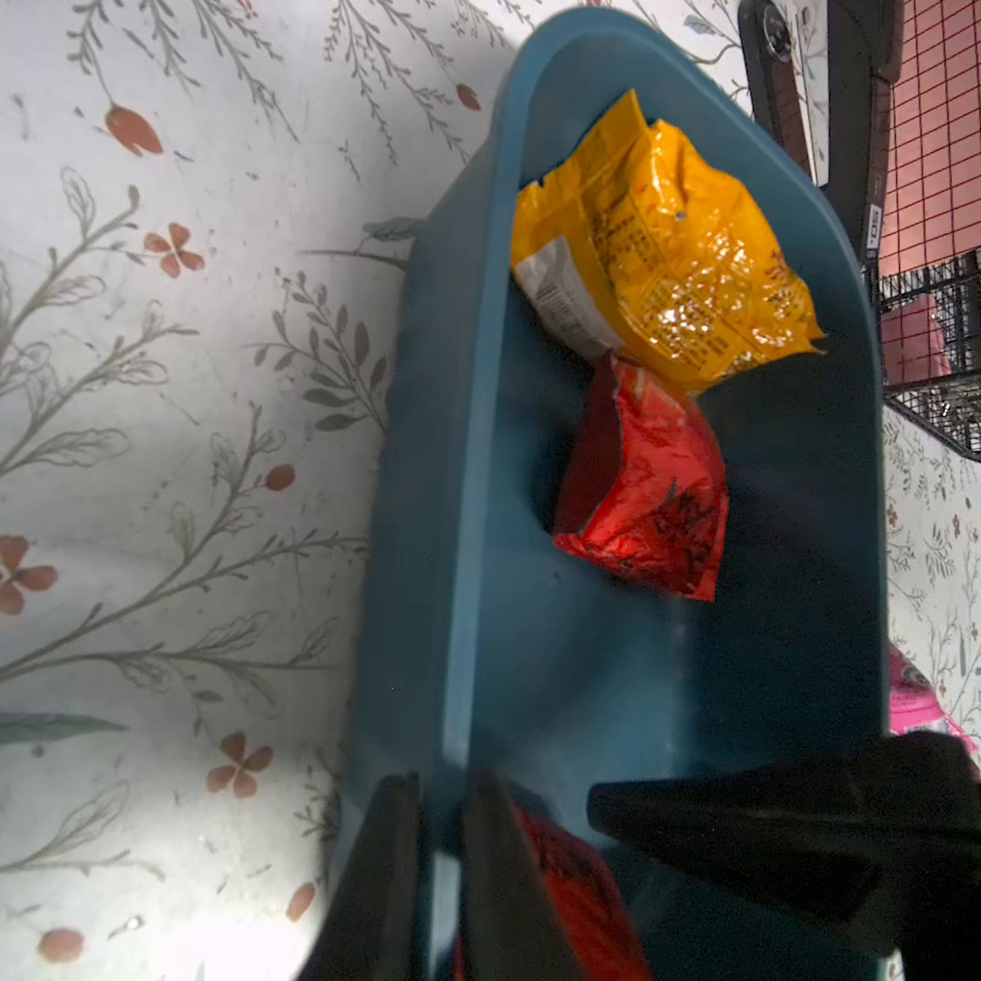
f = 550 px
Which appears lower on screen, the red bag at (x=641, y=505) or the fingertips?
the fingertips
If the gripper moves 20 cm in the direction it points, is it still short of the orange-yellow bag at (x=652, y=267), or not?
no
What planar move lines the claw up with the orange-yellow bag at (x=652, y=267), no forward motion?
right: 6.2 cm, up: 7.1 cm
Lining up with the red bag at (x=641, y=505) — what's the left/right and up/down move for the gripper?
right: 6.2 cm, up: 1.2 cm
